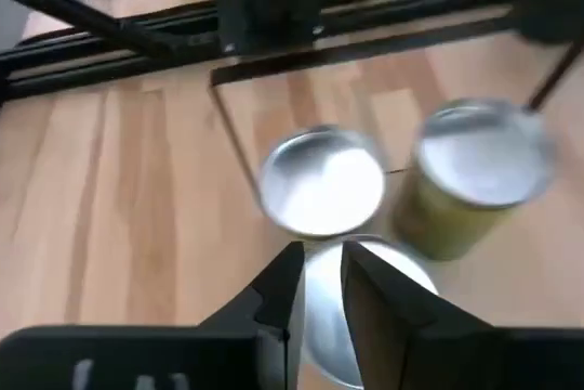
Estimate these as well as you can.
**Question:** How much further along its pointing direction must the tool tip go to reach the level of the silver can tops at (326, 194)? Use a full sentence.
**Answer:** The along-axis distance from the fingertips to the silver can tops at (326, 194) works out to 7.6 centimetres.

